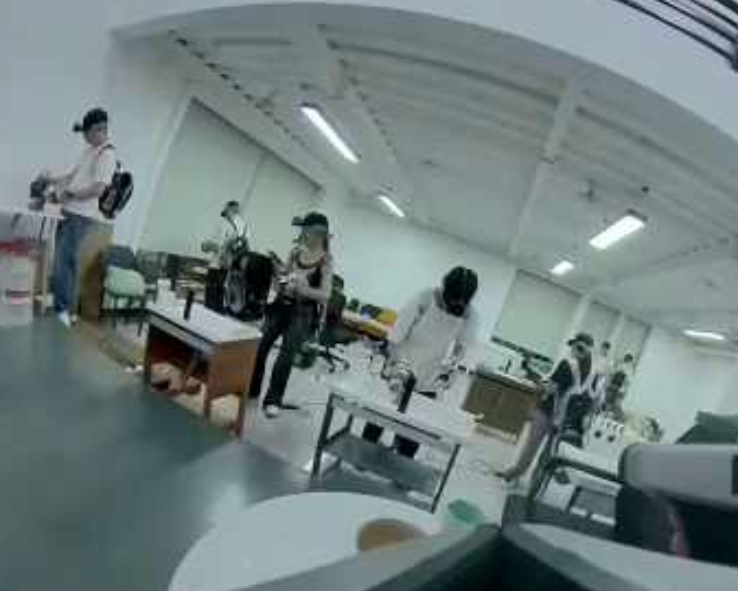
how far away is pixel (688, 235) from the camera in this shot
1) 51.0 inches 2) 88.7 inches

2

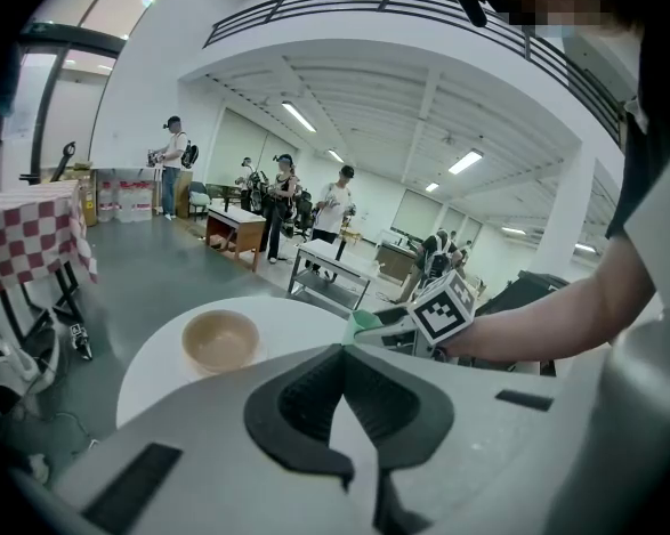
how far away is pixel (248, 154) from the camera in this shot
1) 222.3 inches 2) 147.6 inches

2

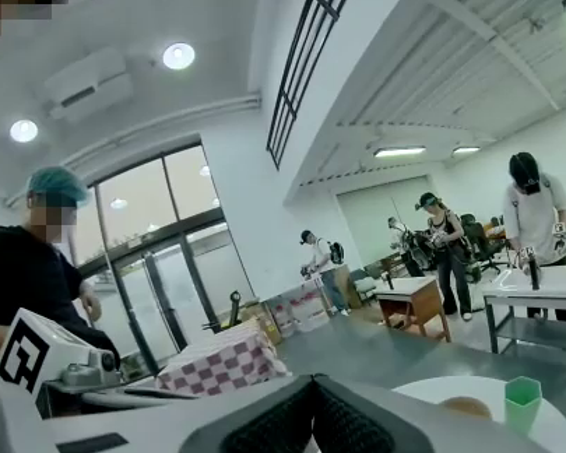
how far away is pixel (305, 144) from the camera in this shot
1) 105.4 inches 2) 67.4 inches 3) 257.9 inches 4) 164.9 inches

1

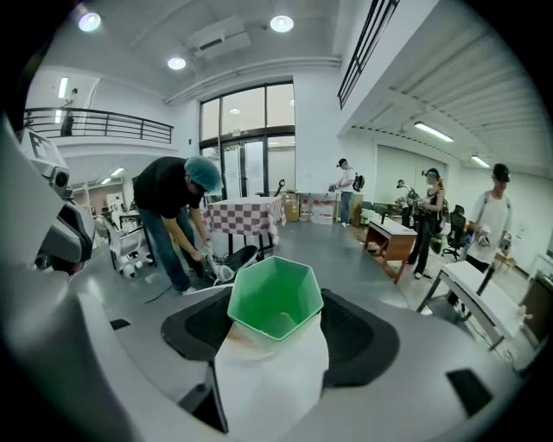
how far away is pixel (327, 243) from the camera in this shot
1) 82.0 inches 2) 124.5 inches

1

